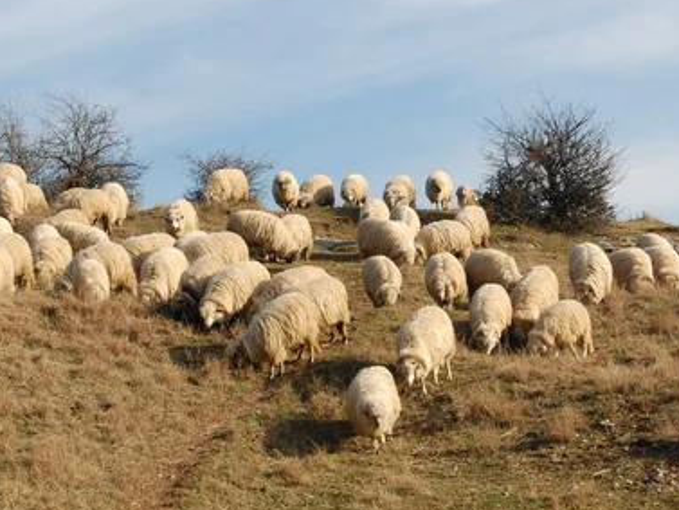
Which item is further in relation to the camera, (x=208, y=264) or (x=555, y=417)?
(x=208, y=264)

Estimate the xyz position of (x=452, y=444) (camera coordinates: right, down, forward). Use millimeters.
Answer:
(1548, 2581, 16032)

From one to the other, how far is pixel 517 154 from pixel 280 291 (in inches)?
646

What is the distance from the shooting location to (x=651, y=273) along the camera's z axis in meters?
24.7

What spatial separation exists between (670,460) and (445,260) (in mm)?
8974

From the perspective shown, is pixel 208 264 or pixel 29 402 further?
pixel 208 264

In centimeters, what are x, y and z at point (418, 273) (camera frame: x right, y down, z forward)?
(172, 39, 2561)

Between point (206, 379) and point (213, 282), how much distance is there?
3.22 metres

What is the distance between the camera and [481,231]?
29833 millimetres

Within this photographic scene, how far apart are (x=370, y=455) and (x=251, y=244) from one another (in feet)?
38.2

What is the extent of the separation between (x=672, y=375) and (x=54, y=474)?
8800 mm

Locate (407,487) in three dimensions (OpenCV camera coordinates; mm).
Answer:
(851, 2892, 14623)

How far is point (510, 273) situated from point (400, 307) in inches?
91.1

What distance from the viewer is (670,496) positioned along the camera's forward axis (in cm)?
1381

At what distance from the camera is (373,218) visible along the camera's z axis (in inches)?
1081

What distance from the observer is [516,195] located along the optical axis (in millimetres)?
34475

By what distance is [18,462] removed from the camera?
1487 cm

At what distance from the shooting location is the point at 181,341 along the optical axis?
20.1 m

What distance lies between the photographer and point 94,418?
16.8m

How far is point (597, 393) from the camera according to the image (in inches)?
664

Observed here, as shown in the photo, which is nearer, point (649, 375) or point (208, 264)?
point (649, 375)

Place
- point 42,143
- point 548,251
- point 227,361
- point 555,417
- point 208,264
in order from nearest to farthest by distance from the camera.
point 555,417 < point 227,361 < point 208,264 < point 548,251 < point 42,143

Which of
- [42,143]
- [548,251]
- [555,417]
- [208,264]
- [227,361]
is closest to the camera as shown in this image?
[555,417]
